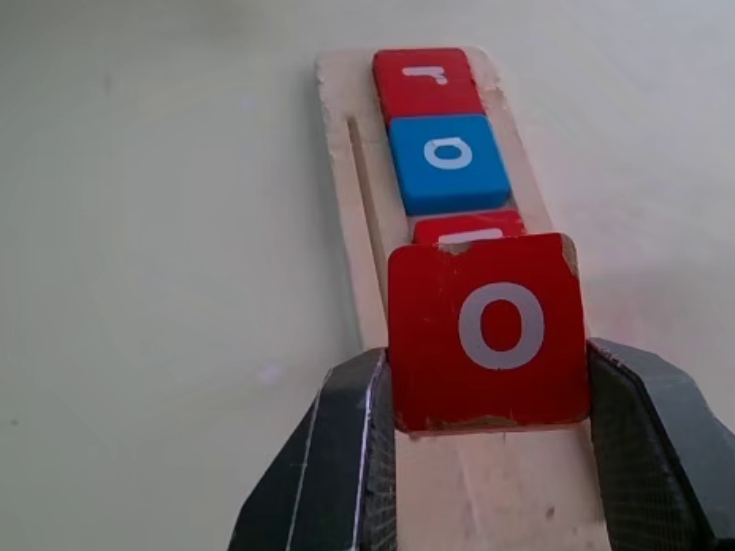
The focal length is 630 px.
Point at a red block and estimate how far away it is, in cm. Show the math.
Position in the image: (485, 312)
Opposite edges: (390, 341), (583, 326)
Size in pixels = √((583 - 390)² + (341 - 326)²) = 194 px
Actual size ≈ 3.0 cm
Distance = focal length × actual size / size in pixels = 630 × 3.0 / 194 = 9.7 cm
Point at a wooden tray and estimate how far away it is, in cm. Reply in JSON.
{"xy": [485, 499], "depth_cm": 14.7}
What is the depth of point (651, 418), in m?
0.073
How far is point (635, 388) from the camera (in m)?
0.079
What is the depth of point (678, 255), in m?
0.192
